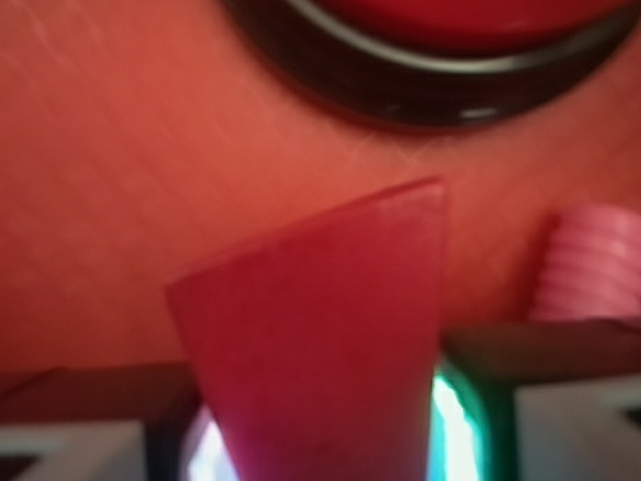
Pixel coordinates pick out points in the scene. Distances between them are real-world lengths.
Operator: what is distance between the spot at [229, 100] and the spot at [408, 76]
No need to be exact. Don't use digits.
Robot: Four centimetres.
Operator: How distant is the spot at [342, 119] from the spot at [198, 61]? No need to be exact. Don't use digits.
Robot: Three centimetres.
Operator: How far is the spot at [408, 76] from where the picture was taken? No need to be exact. Don't use digits.
Robot: Seven centimetres.
Operator: Can you tell how far the spot at [342, 119] is from the camera? No need to be exact. Don't use digits.
Robot: Nine centimetres.
Operator: distance the spot at [87, 328] and the spot at [313, 44]
No need to be exact. Don't use digits.
Robot: Seven centimetres.
Operator: Can you tell how far the spot at [284, 132] is from the camera? No need to be exact. Don't use digits.
Robot: Nine centimetres.
Operator: Where along the depth axis is the spot at [313, 44], counting from the camera? No need to be exact. Don't use digits.
Robot: Seven centimetres.
Operator: Report the depth value at the spot at [198, 61]. No need to be exact. Don't use digits.
Robot: Nine centimetres.
